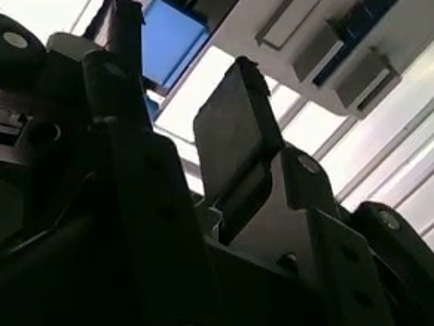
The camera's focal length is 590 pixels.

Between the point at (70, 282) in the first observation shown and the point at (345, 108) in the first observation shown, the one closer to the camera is the point at (70, 282) in the first observation shown.
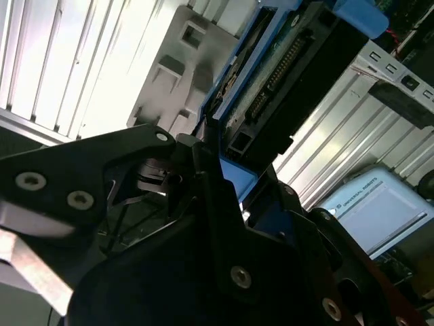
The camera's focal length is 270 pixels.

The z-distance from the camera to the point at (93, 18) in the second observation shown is 38.5 cm.
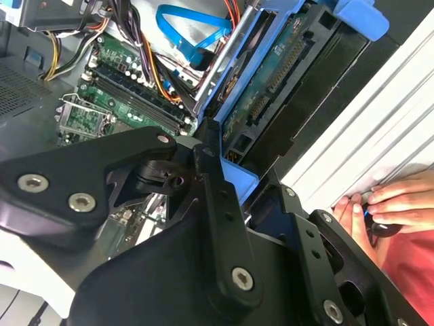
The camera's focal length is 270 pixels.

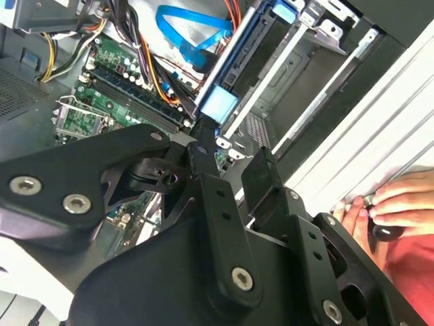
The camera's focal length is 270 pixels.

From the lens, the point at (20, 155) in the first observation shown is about 10.9 cm away.
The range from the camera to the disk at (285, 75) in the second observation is 11.7 cm.
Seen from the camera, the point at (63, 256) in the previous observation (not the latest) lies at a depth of 6.5 cm.
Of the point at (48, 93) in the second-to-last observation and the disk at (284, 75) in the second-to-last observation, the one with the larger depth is the point at (48, 93) in the second-to-last observation.
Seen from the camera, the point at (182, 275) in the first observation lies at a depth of 7.6 cm.
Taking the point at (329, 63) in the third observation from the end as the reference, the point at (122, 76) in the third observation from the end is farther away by 32.3 cm.
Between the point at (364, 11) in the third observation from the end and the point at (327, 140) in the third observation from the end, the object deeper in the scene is the point at (327, 140) in the third observation from the end.
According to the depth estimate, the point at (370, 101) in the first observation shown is 37.5 cm from the camera.
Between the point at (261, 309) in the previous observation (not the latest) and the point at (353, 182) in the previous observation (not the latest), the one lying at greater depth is the point at (353, 182) in the previous observation (not the latest).
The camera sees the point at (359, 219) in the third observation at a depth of 42.6 cm.
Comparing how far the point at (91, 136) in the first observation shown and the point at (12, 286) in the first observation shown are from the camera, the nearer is the point at (12, 286) in the first observation shown.
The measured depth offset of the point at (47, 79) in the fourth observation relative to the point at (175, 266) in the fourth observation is 28.6 cm.
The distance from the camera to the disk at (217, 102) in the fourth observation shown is 22.5 cm.
